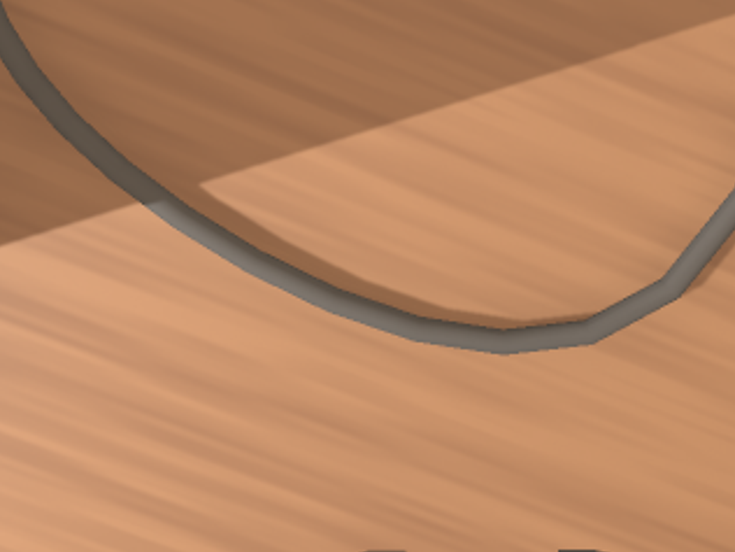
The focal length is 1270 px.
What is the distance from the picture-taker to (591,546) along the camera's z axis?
223 mm

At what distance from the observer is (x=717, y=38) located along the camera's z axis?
0.642ft

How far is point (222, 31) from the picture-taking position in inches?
7.71

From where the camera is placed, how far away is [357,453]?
0.715 feet

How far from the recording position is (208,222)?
0.202 metres

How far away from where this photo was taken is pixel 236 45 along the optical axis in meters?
0.197

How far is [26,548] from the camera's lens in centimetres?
22.4
